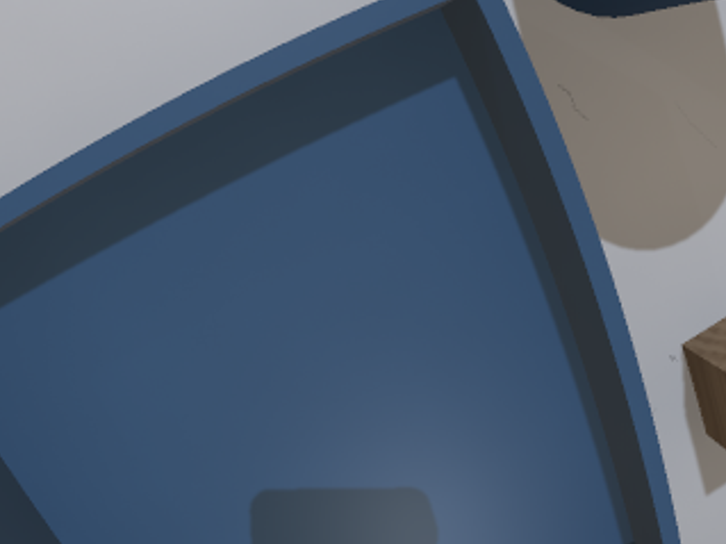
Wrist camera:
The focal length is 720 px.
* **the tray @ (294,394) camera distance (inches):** 6.0
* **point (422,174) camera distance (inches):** 5.8
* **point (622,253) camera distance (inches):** 6.3
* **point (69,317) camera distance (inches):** 5.6
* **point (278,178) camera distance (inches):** 5.6
